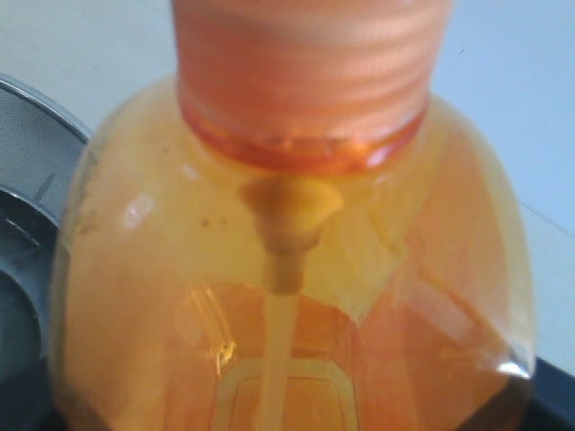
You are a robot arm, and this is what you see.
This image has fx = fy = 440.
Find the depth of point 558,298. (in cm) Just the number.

45.9

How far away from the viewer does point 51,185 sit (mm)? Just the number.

219

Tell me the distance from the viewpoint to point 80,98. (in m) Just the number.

0.327

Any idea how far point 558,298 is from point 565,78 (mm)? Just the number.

225

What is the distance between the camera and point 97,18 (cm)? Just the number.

37.2

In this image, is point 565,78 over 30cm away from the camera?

Yes.

